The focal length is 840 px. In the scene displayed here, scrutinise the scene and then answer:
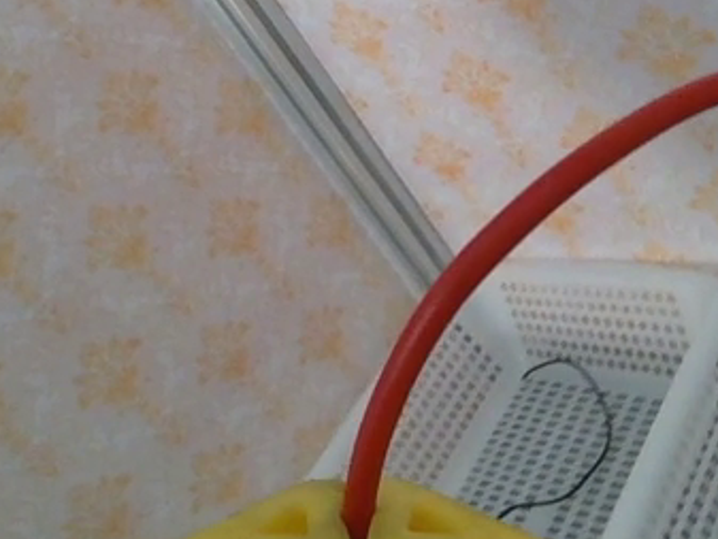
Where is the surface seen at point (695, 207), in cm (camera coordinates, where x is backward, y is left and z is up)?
(-55.0, -22.4, 4.2)

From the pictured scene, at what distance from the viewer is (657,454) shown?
1.609 ft

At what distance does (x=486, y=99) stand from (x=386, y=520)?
528mm

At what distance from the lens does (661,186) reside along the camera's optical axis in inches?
21.80

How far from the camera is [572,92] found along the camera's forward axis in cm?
53.3

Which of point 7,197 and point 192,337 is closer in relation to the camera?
point 7,197

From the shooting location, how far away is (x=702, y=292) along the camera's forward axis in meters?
0.576

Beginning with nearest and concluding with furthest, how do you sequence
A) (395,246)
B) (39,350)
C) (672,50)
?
(672,50) → (39,350) → (395,246)

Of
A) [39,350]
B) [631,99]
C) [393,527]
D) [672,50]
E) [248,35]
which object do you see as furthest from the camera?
[248,35]

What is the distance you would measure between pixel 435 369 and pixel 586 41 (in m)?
0.324

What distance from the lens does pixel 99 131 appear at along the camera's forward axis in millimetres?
568

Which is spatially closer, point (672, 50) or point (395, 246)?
point (672, 50)

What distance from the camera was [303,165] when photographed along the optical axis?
68.3 centimetres

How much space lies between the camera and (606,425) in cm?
66.0

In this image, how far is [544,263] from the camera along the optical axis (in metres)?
0.680

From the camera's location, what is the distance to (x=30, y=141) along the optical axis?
1.765 ft

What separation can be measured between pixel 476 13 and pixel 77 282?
1.043 feet

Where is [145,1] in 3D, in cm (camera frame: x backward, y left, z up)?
(-58.6, 15.3, 19.3)

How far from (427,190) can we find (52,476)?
361 mm

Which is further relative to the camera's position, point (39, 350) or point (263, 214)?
point (263, 214)

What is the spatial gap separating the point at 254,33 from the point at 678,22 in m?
0.309

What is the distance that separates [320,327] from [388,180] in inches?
5.36

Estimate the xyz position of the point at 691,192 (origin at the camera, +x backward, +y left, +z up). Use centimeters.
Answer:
(-54.2, -21.9, 5.1)
